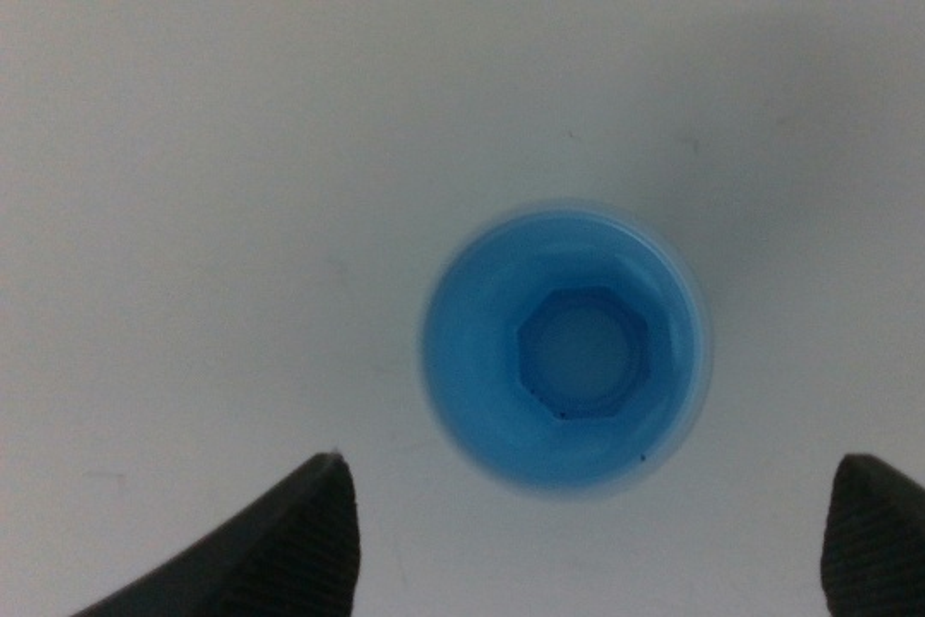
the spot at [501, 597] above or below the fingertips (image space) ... below
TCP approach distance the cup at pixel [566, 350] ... 13.8 cm
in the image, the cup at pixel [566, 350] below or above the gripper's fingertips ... above
